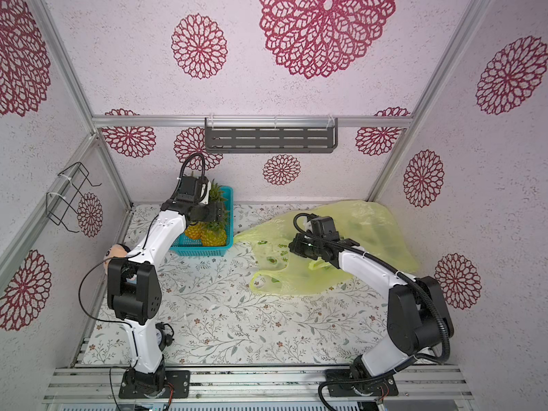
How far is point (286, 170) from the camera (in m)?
1.154
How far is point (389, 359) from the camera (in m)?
0.572
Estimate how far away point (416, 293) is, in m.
0.501
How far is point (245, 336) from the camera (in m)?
0.847
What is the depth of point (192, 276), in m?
0.994
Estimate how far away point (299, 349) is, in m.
0.822
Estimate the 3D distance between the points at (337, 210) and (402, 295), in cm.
75.2
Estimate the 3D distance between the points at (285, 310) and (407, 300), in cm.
49.1
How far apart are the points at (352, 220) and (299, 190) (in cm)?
27.7
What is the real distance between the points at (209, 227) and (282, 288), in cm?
33.1
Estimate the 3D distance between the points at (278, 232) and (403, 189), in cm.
54.7
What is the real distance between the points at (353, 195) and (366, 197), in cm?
6.9
